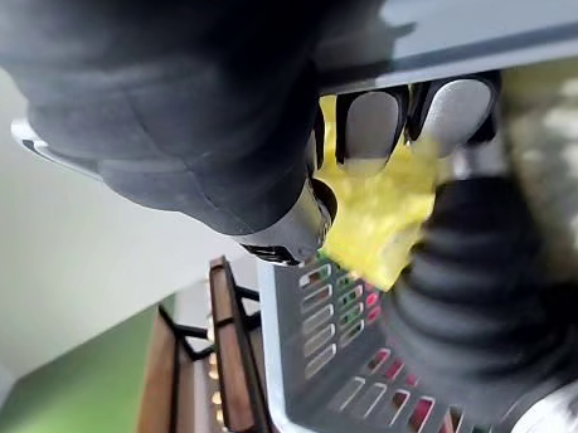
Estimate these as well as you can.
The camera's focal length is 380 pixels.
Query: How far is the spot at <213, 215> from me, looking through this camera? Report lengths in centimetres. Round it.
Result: 8
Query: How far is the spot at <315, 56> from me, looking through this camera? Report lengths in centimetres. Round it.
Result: 7
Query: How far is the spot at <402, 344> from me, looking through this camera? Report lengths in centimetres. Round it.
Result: 18
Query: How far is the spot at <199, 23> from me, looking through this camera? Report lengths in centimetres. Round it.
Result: 5
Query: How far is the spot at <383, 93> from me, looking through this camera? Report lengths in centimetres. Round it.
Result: 9
